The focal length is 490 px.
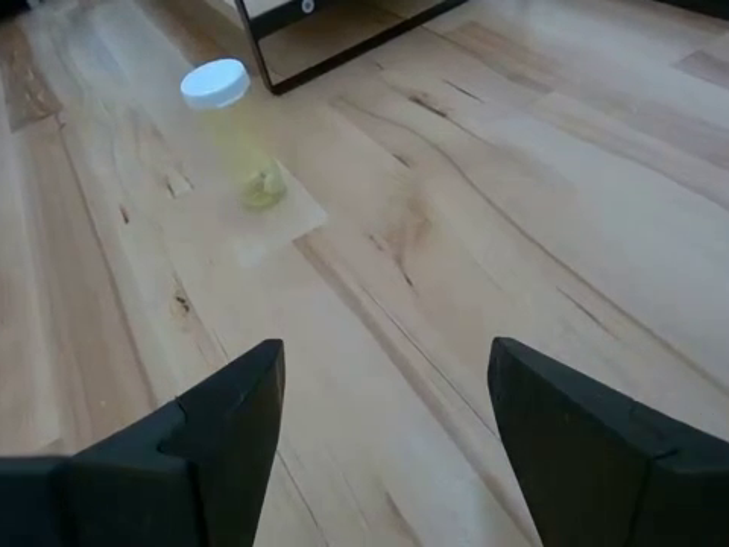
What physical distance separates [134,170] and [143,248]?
6.8cm

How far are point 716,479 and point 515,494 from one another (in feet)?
0.310

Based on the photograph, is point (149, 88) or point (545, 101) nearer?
point (545, 101)

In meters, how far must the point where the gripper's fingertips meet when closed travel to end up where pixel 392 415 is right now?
0.054

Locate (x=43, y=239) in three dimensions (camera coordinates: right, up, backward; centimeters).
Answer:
(-16.8, 1.8, -24.7)

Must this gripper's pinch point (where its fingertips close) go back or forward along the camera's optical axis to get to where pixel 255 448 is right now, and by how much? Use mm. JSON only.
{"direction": "back", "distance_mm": 27}

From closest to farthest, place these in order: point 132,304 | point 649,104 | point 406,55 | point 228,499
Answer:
1. point 228,499
2. point 132,304
3. point 649,104
4. point 406,55

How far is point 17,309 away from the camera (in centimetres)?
21.7

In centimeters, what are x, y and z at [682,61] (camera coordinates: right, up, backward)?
(15.3, 10.2, -24.4)

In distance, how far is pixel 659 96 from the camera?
231 millimetres

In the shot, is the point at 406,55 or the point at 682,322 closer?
the point at 682,322

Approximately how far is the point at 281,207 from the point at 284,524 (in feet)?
0.450

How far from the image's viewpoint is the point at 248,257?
212 mm

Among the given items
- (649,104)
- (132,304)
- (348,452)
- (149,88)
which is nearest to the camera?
(348,452)

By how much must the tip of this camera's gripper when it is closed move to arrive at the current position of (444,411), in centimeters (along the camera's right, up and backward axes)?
(2.0, -2.4, -4.5)

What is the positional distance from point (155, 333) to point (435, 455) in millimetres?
119

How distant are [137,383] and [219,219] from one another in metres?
0.086

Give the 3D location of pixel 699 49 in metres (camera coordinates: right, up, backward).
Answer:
(0.164, 0.110, -0.248)

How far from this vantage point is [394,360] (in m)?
0.169

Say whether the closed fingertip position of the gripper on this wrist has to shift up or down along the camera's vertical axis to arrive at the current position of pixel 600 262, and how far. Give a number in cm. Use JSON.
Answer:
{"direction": "up", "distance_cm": 2.2}

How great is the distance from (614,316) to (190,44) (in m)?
0.348

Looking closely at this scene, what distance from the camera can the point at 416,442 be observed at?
0.492 ft

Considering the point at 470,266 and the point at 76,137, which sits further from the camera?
the point at 76,137

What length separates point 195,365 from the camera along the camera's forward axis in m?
0.181

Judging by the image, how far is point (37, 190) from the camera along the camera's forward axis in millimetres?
278

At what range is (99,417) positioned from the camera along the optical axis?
174mm

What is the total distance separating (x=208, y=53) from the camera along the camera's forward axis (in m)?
0.351
